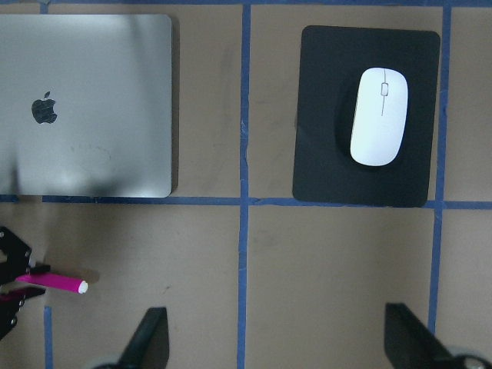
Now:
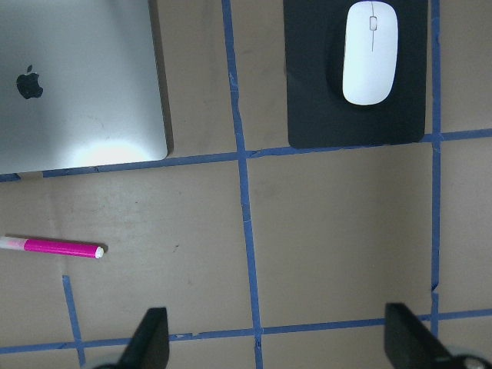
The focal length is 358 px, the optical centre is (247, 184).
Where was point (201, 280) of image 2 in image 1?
[188, 327]
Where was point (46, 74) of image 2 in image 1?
[62, 102]
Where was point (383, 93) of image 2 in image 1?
[389, 156]
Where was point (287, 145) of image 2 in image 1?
[290, 196]
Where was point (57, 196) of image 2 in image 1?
[52, 222]
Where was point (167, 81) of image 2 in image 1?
[179, 121]
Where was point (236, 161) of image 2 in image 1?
[238, 207]
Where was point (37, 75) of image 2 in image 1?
[53, 102]
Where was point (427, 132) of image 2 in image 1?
[429, 199]
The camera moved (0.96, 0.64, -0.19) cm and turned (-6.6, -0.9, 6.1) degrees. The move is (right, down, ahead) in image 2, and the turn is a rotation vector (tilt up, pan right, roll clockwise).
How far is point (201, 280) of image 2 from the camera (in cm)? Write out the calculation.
In image 1: (188, 327)
Lens distortion: small
With the camera's turn undone = (188, 327) rotated by (6.6, 0.9, -6.1) degrees = (209, 286)
Parallax in x = 209 - 201 = 8 px, too small to triangulate
Depth ~ 47.3 cm
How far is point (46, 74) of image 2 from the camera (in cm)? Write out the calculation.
In image 1: (62, 102)
Lens distortion: small
With the camera's turn undone = (62, 102) rotated by (6.6, 0.9, -6.1) degrees = (54, 79)
Parallax in x = 54 - 46 = 8 px, too small to triangulate
Depth ~ 41.5 cm
